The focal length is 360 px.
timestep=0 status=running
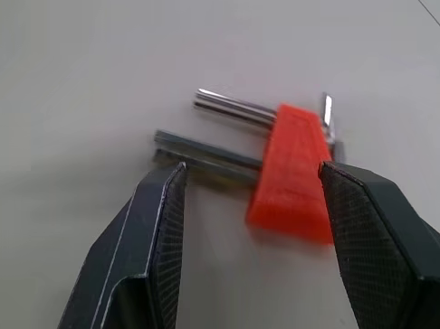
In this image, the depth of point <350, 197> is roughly 8 centimeters.
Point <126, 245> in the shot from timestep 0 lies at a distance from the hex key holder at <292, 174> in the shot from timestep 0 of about 6 centimeters.
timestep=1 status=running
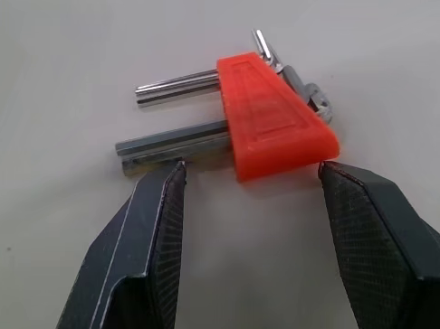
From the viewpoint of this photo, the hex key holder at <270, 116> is 11 centimeters away.
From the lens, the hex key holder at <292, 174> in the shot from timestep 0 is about 11 centimeters away.
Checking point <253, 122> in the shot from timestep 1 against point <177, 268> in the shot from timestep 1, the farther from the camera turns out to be point <253, 122> in the shot from timestep 1.
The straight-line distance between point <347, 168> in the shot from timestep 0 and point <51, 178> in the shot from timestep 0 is 8 centimeters.
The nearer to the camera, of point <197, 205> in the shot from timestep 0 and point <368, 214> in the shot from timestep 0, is point <368, 214> in the shot from timestep 0.
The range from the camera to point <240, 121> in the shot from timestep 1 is 11 centimeters.
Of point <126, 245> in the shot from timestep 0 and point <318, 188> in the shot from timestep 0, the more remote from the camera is point <318, 188> in the shot from timestep 0.
